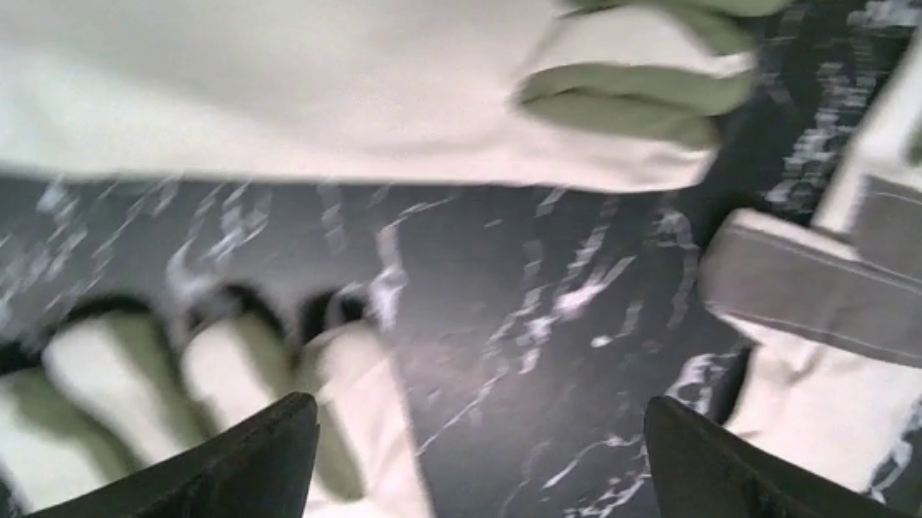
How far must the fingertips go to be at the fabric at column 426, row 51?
11.6cm

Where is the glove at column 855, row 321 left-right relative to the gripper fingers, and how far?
17.1cm right

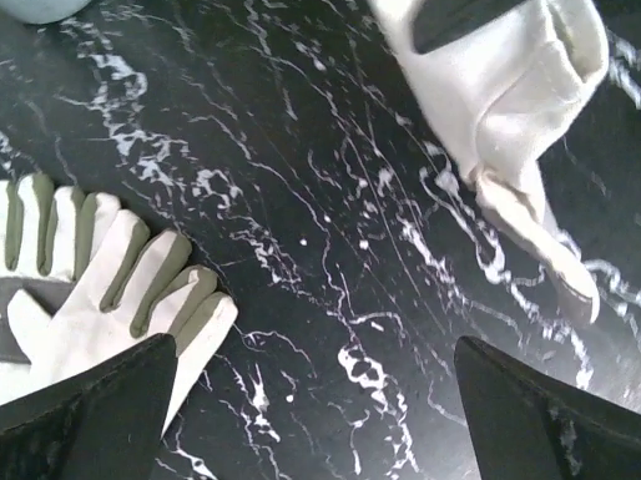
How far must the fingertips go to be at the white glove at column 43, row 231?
37.6cm

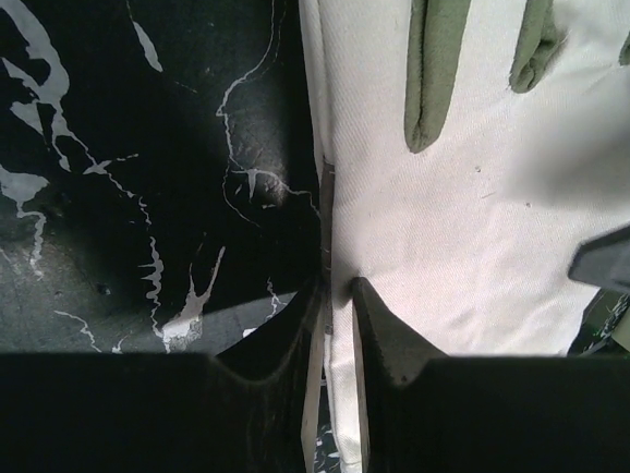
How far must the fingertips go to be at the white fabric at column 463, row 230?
4.8cm

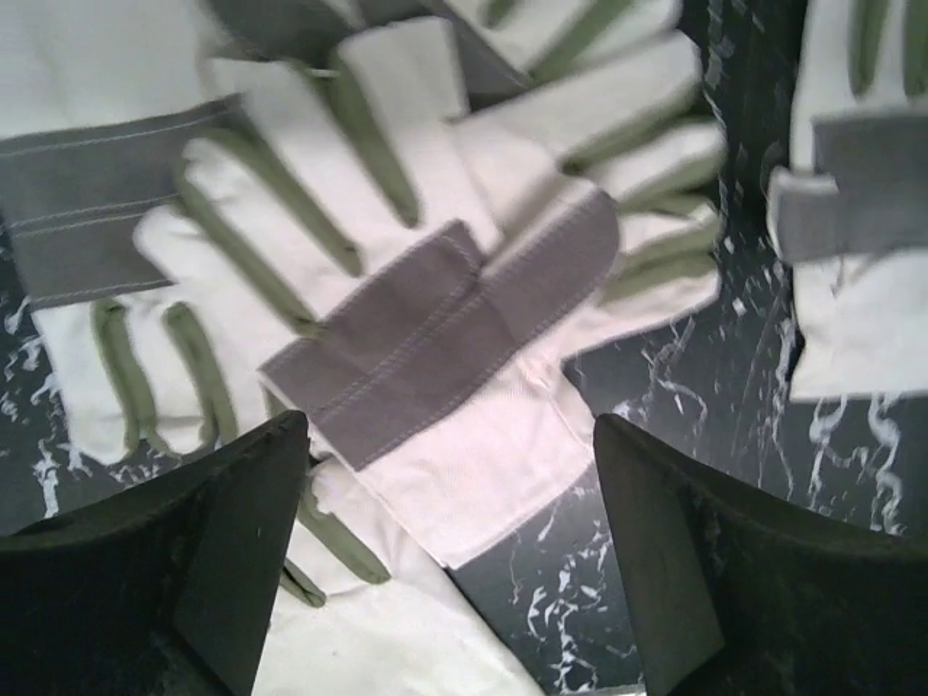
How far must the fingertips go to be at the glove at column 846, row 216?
28.9cm

